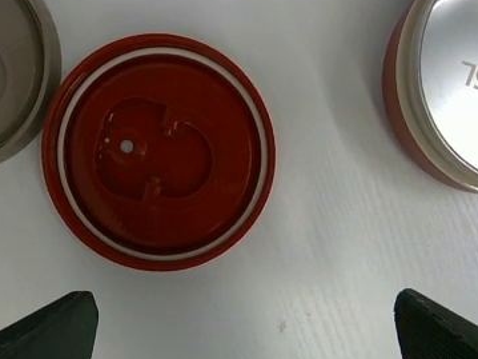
depth at the red lid: 0.27 metres.
grip width for the red lid: 0.12 metres.
